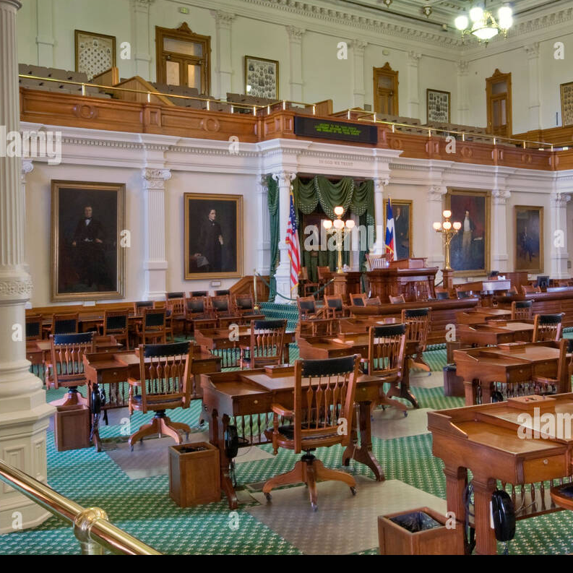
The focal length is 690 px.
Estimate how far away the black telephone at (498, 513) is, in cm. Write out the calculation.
Opposite edges: (470, 481), (470, 554)
True size across the view ≈ 35.6 cm
Apparent size = 554 - 481 = 73 px
Depth = focal length × true size / apparent size = 690 × 35.6 / 73 = 336.5 cm
